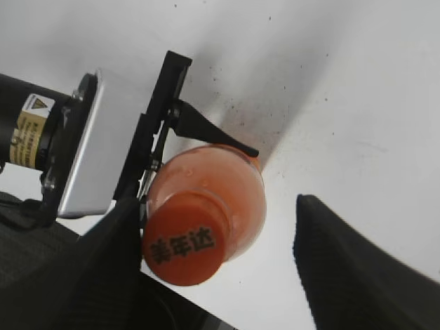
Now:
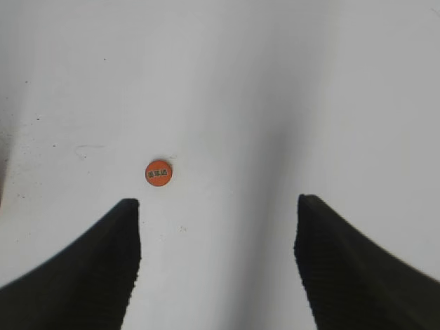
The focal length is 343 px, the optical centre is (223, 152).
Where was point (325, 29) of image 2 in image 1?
out of view
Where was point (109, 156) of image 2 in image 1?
[390, 163]
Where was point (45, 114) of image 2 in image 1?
[337, 96]
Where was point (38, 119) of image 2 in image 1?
[326, 99]
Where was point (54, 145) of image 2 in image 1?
[334, 133]
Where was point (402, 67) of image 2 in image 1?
out of view
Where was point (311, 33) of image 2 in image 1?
out of view
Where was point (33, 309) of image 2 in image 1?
on the gripper
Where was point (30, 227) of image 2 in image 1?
[280, 209]
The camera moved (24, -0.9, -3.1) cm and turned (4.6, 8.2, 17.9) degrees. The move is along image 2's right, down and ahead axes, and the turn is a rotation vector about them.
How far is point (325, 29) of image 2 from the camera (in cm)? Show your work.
Match in image 1: out of view, so can't triangulate
Depth by eye ≈ 39.2 cm
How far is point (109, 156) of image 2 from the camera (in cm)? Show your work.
Match in image 1: (390, 163)
Lens distortion: small
Without the rotation = (390, 163) rotated by (-4.6, -8.2, -17.9) degrees = (333, 147)
Disparity in x = 333 - 109 = 224 px
Pixels from centre = 333 - 223 = 110 px
Depth = (focal length · move right - pixels from centre · move ahead) / disparity = (343 · 24 - 110 · (-3.1)) / 224 = (8232 - (-341)) / 224 = 8573 / 224 = 38.3 cm
